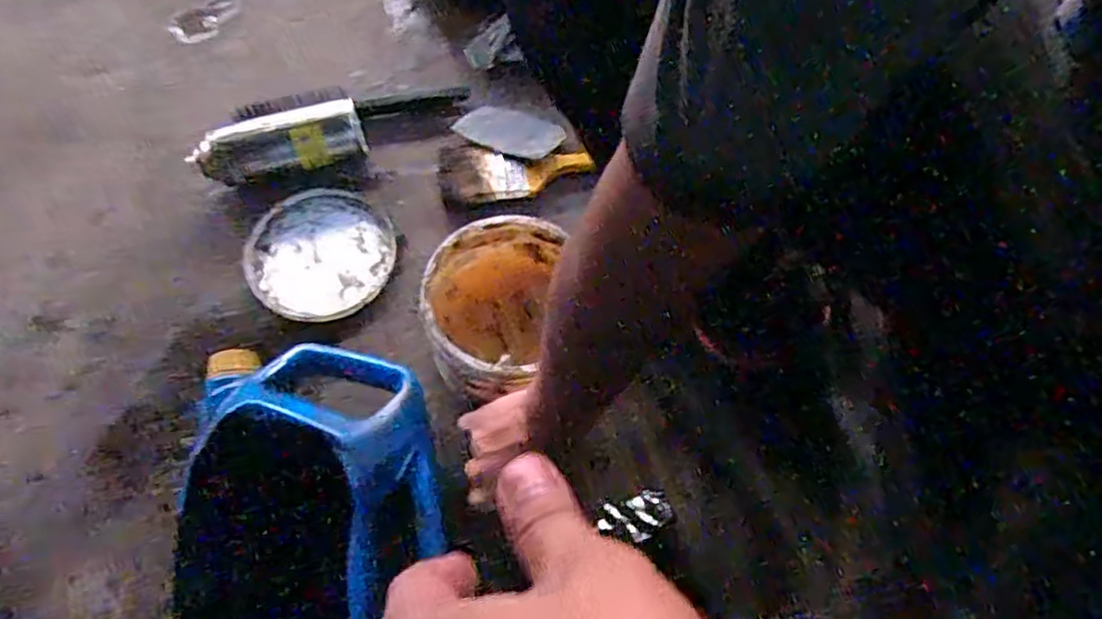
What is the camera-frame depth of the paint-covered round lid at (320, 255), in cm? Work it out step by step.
Opposite edges: (242, 255), (398, 255)
Real span parallel to the image plane ≈ 16.8 cm
Apparent span = 398 - 242 = 156 px
Focal length ≈ 690 px
Depth = focal length × real span / apparent span = 690 × 16.8 / 156 = 74.3 cm
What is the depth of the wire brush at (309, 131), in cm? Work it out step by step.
Opposite edges: (185, 158), (469, 98)
Real span parallel to the image plane ≈ 33.1 cm
Apparent span = √((469 - 185)² + (158 - 98)²) = 290 px
Depth = focal length × real span / apparent span = 690 × 33.1 / 290 = 78.8 cm
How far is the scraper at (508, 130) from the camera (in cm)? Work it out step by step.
Opposite edges: (460, 117), (562, 144)
Real span parallel to the image plane ≈ 12.3 cm
Apparent span = √((562 - 460)² + (144 - 117)²) = 106 px
Depth = focal length × real span / apparent span = 690 × 12.3 / 106 = 80.1 cm
